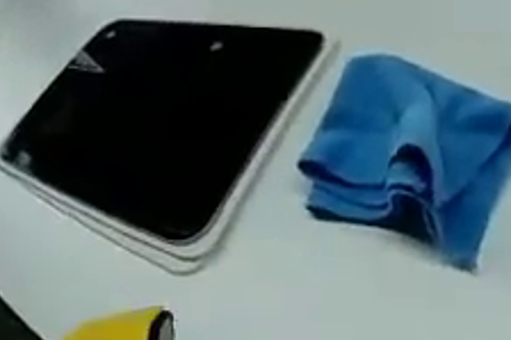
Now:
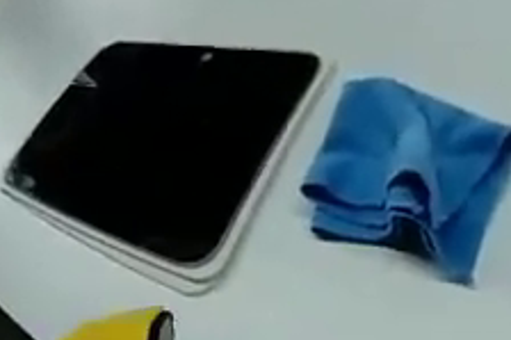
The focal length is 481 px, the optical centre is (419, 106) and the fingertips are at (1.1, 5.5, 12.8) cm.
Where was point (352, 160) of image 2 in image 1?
[352, 138]
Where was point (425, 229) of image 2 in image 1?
[427, 208]
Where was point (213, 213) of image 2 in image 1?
[208, 190]
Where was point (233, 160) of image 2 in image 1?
[231, 138]
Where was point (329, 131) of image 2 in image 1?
[330, 108]
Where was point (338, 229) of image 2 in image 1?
[336, 208]
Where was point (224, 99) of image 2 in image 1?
[227, 78]
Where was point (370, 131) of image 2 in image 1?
[373, 108]
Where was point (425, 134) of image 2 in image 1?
[431, 111]
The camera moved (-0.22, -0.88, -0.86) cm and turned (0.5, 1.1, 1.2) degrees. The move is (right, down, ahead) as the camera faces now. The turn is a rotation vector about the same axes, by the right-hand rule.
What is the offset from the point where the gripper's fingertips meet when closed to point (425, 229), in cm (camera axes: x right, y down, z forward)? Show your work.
Match in image 1: (427, 208)
Lens distortion: too large to triangulate
Estimated depth ≈ 19.1 cm
Right of the camera = (x − centre x) × depth / focal length = (425 − 419) × 19.1 / 481 = 0.2 cm
Down from the camera = (y − centre y) × depth / focal length = (229 − 106) × 19.1 / 481 = 4.9 cm
From the fingertips = (right, down, depth) − fingertips = (0.2, 4.9, 19.1) − (1.1, 5.5, 12.8) = (-0.9, -0.6, 6.3) cm
Would closing now pinch that exact spot? no
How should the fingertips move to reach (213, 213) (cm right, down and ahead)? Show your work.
Match in image 1: (208, 190)
Lens distortion: too large to triangulate
Estimated depth ≈ 21.9 cm
Right of the camera ≈ -10.2 cm
Down from the camera ≈ 5.3 cm
From the fingertips = (right, down, depth) − fingertips = (-10.2, 5.3, 21.9) − (1.1, 5.5, 12.8) = (-11.3, -0.2, 9.1) cm
Would closing now pinch that exact spot? no
